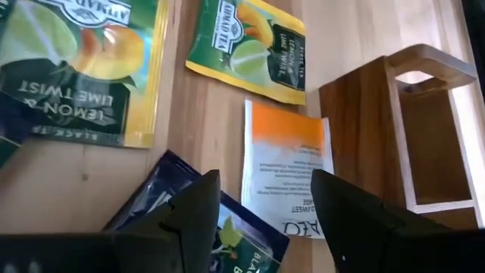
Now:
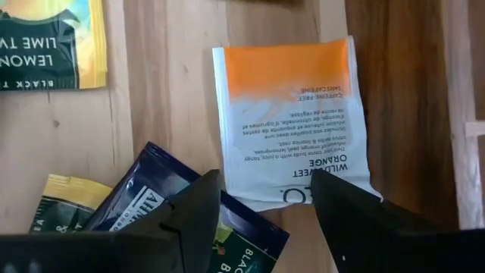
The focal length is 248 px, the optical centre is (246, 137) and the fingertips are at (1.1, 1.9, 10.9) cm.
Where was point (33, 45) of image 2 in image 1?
[89, 99]
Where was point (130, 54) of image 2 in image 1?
[173, 123]
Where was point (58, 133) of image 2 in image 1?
[86, 187]
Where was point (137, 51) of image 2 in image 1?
[179, 121]
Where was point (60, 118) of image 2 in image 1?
[91, 172]
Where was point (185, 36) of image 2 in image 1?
[218, 116]
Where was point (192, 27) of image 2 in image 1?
[224, 110]
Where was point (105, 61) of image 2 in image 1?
[153, 125]
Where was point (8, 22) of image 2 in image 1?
[72, 75]
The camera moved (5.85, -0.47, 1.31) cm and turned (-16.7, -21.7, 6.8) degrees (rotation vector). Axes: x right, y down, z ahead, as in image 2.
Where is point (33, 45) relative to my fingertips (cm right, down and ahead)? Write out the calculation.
In image 1: (89, 99)
Lens distortion: small
Corrected for the turn = (89, 99) rotated by (16.7, 21.7, -6.8) degrees = (186, 44)
Parallax in x = 186 - 33 = 153 px
Pixels from centre = 186 - 246 = -60 px
Depth = (focal length * move right - pixels from centre * move ahead) / parallax = (248 * 5.85 - (-60) * 1.31) / 153 = (1450.8 - (-78.6)) / 153 = 1529.4 / 153 = 10.0 cm
Right of the camera = (x - centre x) * depth / focal length = (33 - 246) * 10.0 / 248 = -8.6 cm
Down from the camera = (y - centre y) * depth / focal length = (45 - 137) * 10.0 / 248 = -3.7 cm
From the fingertips = (right, down, depth) - fingertips = (-8.6, -3.7, 10.0) - (1.1, 1.9, 10.9) = (-9.7, -5.6, -0.9) cm
Between the fingers? no
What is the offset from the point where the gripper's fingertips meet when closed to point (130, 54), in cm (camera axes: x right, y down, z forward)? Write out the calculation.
In image 1: (173, 123)
Lens distortion: small
Corrected for the turn = (173, 123) rotated by (16.7, 21.7, -6.8) degrees = (262, 52)
Parallax in x = 262 - 130 = 132 px
Pixels from centre = 262 - 246 = 16 px
Depth = (focal length * move right - pixels from centre * move ahead) / parallax = (248 * 5.85 - 16 * 1.31) / 132 = (1450.8 - 20.96) / 132 = 1429.84 / 132 = 10.8 cm
Right of the camera = (x - centre x) * depth / focal length = (130 - 246) * 10.8 / 248 = -5.1 cm
Down from the camera = (y - centre y) * depth / focal length = (54 - 137) * 10.8 / 248 = -3.6 cm
From the fingertips = (right, down, depth) - fingertips = (-5.1, -3.6, 10.8) - (1.1, 1.9, 10.9) = (-6.2, -5.5, -0.1) cm
Between the fingers? no
